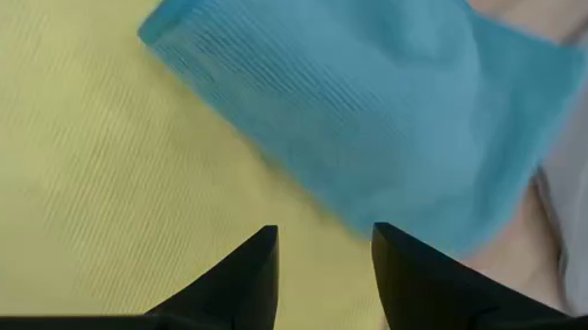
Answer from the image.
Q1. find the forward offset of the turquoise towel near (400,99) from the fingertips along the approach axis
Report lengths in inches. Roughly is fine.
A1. About 3 in.

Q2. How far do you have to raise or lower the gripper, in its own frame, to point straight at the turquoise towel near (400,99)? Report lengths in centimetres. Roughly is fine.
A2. Up by 3 cm.

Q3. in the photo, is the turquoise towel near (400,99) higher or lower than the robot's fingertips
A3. Higher.

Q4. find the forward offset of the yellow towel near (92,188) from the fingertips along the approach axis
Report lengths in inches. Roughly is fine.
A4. About 2 in.

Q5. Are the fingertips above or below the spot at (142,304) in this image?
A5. Above.

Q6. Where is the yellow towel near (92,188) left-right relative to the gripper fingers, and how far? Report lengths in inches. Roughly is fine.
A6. Left by 4 in.

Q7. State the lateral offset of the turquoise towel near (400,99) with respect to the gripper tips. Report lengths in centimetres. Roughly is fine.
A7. Right by 4 cm.

